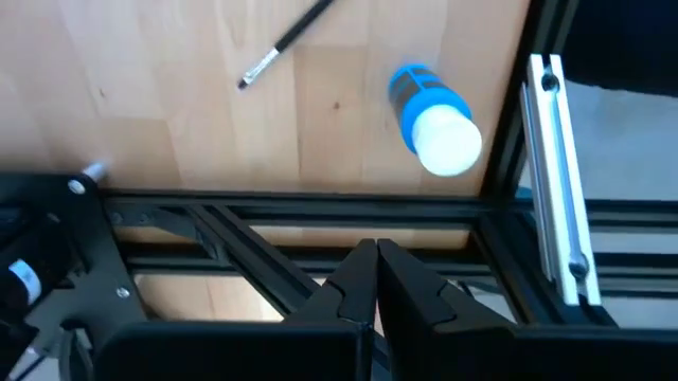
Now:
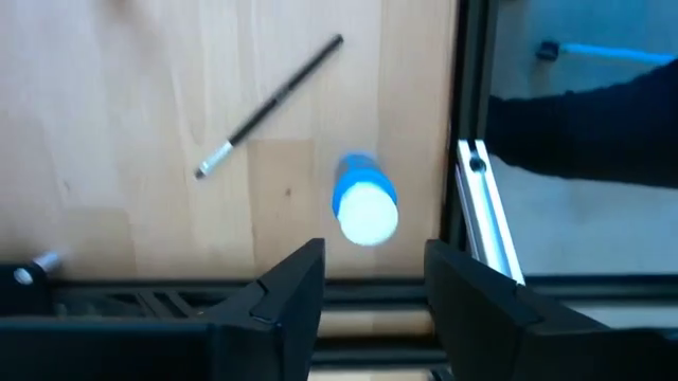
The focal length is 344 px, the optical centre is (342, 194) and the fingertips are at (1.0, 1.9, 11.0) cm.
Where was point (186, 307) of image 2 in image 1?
[238, 220]
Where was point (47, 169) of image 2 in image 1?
[79, 75]
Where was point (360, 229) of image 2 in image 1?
[441, 159]
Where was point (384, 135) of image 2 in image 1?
[447, 44]
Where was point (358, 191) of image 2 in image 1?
[437, 115]
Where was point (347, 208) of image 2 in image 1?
[426, 136]
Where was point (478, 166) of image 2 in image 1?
[550, 85]
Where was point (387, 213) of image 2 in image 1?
[471, 143]
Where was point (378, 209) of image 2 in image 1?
[462, 138]
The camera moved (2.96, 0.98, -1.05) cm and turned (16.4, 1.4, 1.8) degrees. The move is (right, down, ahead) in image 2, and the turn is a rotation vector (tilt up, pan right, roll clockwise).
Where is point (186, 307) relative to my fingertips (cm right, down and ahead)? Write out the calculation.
Match in image 1: (238, 220)
Lens distortion: small
Without the rotation = (238, 220) rotated by (-16.4, -1.4, -1.8) degrees = (224, 329)
Disparity in x = 224 − 186 = 38 px
Pixels from centre = 224 − 342 = -118 px
Depth = (focal length × move right − pixels from centre × move ahead) ÷ disparity = (344 × 2.96 − (-118) × (-1.05)) ÷ 38 = (1018.24 − 123.9) ÷ 38 = 894.34 ÷ 38 = 23.5 cm
Right of the camera = (x − centre x) × depth ÷ focal length = (186 − 342) × 23.5 ÷ 344 = -10.7 cm
Down from the camera = (y − centre y) × depth ÷ focal length = (307 − 194) × 23.5 ÷ 344 = 7.7 cm
From the fingertips = (right, down, depth) − fingertips = (-10.7, 7.7, 23.5) − (1.0, 1.9, 11.0) = (-11.7, 5.8, 12.5) cm
Between the fingers? no
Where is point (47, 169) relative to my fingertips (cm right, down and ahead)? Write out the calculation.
Match in image 1: (79, 75)
Lens distortion: small
Without the rotation = (79, 75) rotated by (-16.4, -1.4, -1.8) degrees = (78, 185)
Disparity in x = 78 − 47 = 31 px
Pixels from centre = 78 − 342 = -264 px
Depth = (focal length × move right − pixels from centre × move ahead) ÷ disparity = (344 × 2.96 − (-264) × (-1.05)) ÷ 31 = (1018.24 − 277.2) ÷ 31 = 741.04 ÷ 31 = 23.9 cm
Right of the camera ≈ -20.8 cm
Down from the camera ≈ -1.7 cm
From the fingertips = (right, down, depth) − fingertips = (-20.8, -1.7, 23.9) − (1.0, 1.9, 11.0) = (-21.8, -3.6, 12.9) cm
Between the fingers? no
